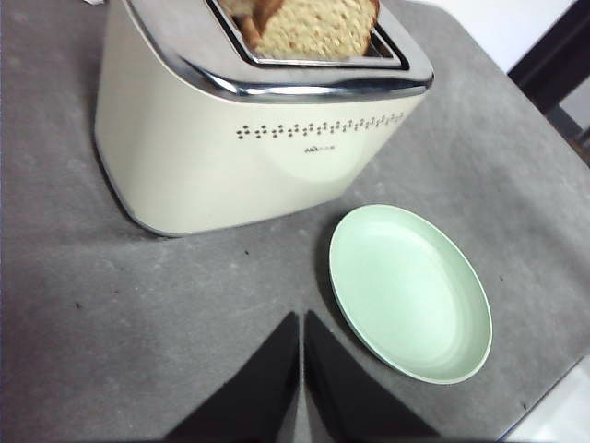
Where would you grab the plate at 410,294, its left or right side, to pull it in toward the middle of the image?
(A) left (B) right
(A) left
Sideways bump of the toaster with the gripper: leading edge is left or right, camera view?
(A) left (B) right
(A) left
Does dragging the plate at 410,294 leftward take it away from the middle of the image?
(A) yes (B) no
(B) no
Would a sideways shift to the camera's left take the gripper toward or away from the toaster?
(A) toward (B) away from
(A) toward
